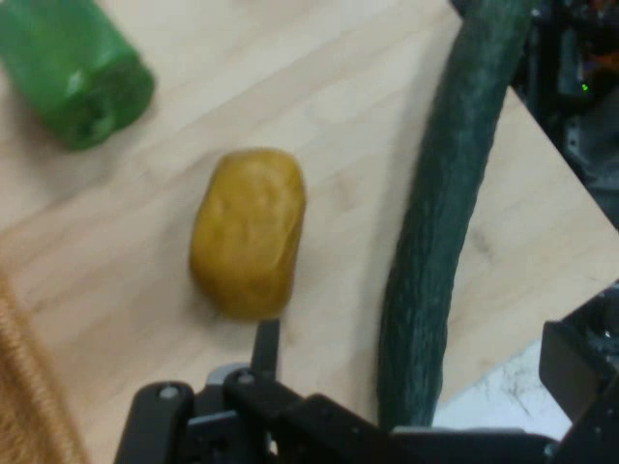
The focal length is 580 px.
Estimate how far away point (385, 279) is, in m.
0.34
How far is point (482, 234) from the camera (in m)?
0.35
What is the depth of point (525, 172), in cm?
35.7
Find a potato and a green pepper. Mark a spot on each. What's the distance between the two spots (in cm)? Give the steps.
Potato: at (247, 232), depth ≈ 29.3 cm
Green pepper: at (72, 72), depth ≈ 29.2 cm
Difference in the image plane ≈ 11.7 cm
Depth difference = 29.3 - 29.2 = 0.1 cm
Distance = √(difference in the image plane² + depth difference²) = √(11.7² + 0.1²) = 11.7 cm
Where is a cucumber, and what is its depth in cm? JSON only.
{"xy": [445, 222], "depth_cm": 31.1}
